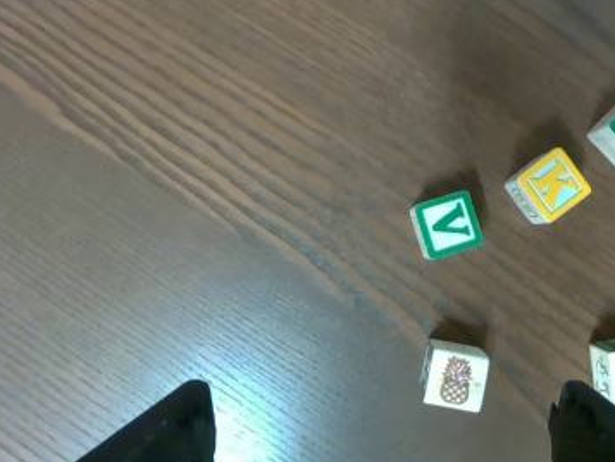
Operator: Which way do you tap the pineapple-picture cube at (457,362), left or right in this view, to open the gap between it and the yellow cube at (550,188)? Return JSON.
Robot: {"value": "left"}
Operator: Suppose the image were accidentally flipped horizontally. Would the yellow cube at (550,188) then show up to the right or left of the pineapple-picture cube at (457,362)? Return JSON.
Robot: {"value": "left"}
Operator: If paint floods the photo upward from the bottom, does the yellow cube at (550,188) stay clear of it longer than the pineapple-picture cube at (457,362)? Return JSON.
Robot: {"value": "yes"}
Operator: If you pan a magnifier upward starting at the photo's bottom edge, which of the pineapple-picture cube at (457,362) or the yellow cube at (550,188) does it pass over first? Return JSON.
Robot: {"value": "the pineapple-picture cube"}
